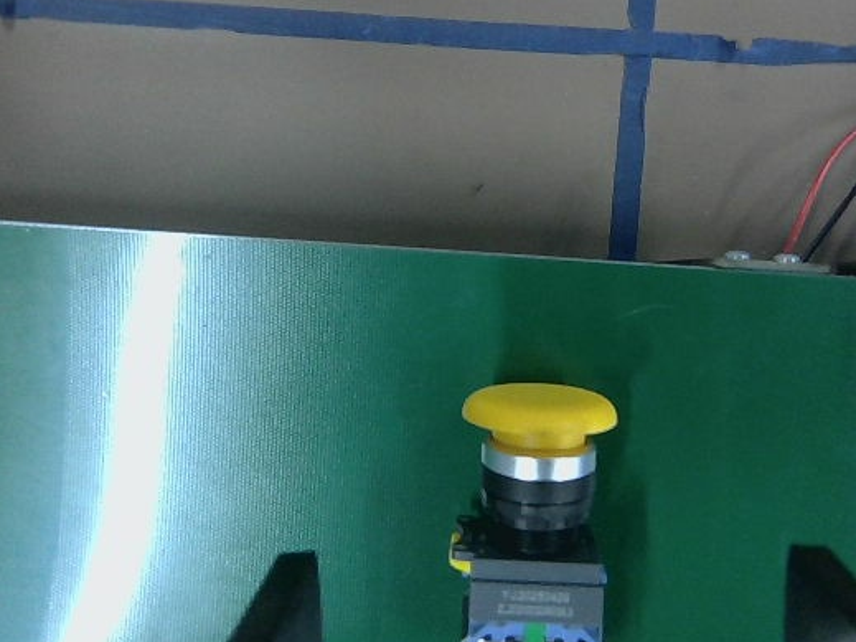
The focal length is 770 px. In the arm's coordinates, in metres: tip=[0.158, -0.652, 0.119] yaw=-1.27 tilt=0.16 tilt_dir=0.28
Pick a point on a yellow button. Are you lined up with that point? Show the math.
Yellow button: pixel (533, 418)
Spot straight below the gripper: (538, 525)
Gap right in the image ≈ -0.001 m
Gap up in the image ≈ 0.027 m
Image right, in the arm's axes = (cos(yaw), sin(yaw)) = (cos(-1.27), sin(-1.27)) = (0.296, -0.955)
Image up, in the arm's axes = (-sin(yaw), cos(yaw)) = (0.955, 0.296)
Move = gap right × image right + gap up × image up = -0.001 × (0.296, -0.955) + 0.027 × (0.955, 0.296) = (0.025, 0.009) m
New position = tip + move = (0.158, -0.652) + (0.025, 0.009) = (0.183, -0.643) m
Length of the move = √(0.025² + 0.009²) = 0.027 m
Lined up (within 0.02 m)? 0.027 ≥ 0.02, so no
